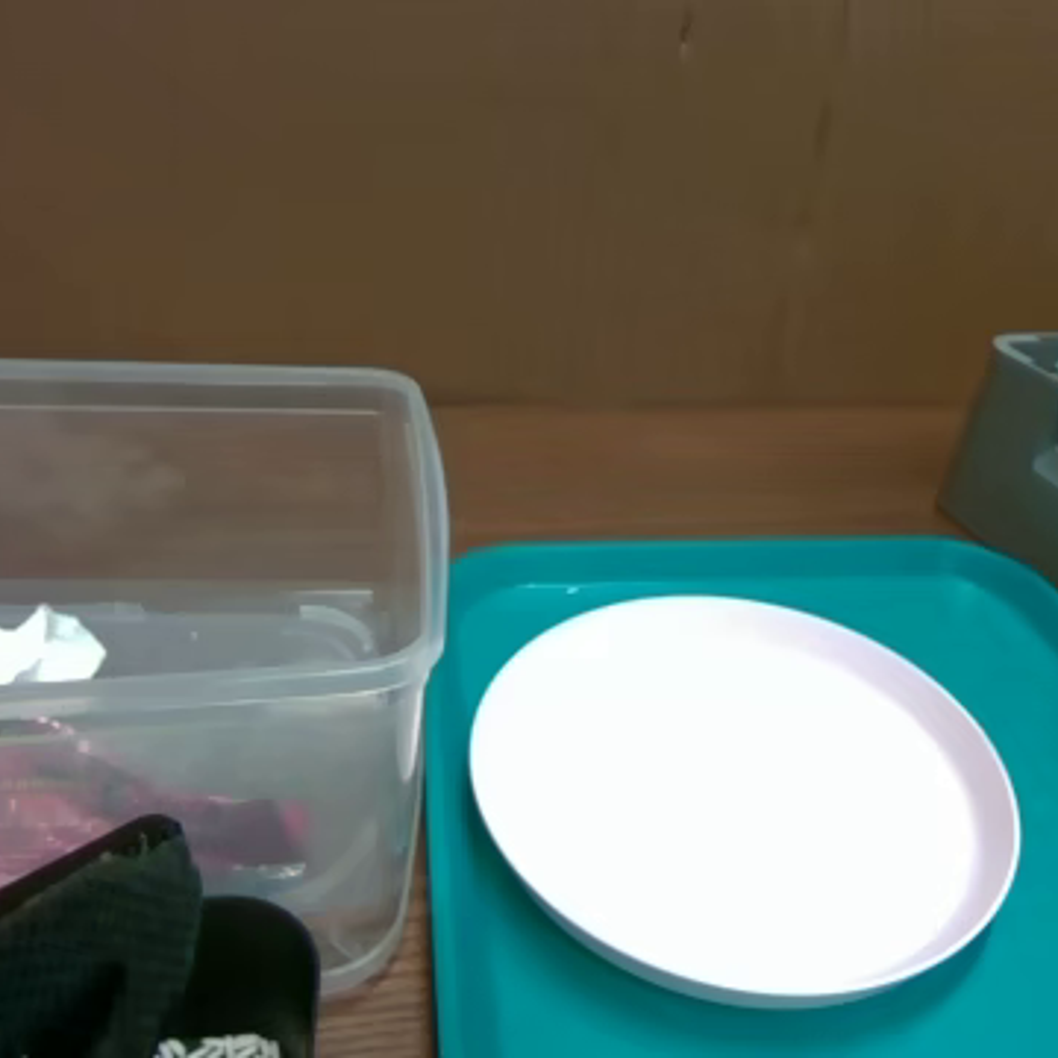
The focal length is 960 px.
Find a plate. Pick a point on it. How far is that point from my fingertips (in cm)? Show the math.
Where the fingertips would meet: pixel (648, 870), depth ≈ 9.5 cm
Plate: pixel (745, 792), depth ≈ 33.5 cm
Ahead = object depth - fingertip depth = 33.5 - 9.5 = 24.0 cm
Right of the fingertips ≈ 3.2 cm
Down from the fingertips ≈ 5.7 cm
Distance = √(ahead² + right² + down²) = √(24.0² + 3.2² + 5.7²) = 24.9 cm
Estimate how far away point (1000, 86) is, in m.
0.600
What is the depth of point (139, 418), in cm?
34.4
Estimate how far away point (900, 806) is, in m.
0.337
